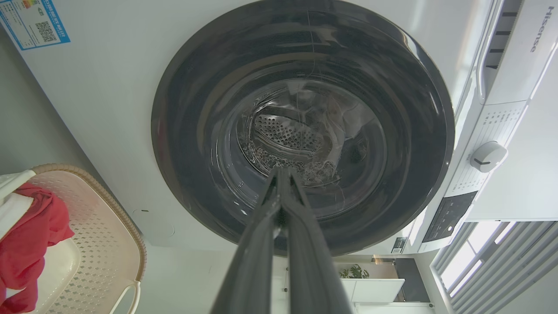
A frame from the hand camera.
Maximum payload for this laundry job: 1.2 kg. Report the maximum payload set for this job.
1.2 kg

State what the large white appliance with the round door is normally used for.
It is normally used for washing clothes and other laundry.

Which is more close to camera, the basket located at (x=100, y=244) or the spot at pixel (x=303, y=25)?
The spot at pixel (x=303, y=25).

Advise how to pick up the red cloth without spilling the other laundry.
Pinch a loose fold and lift slowly.

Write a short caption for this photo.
Gripper facing a front-loading washing machine

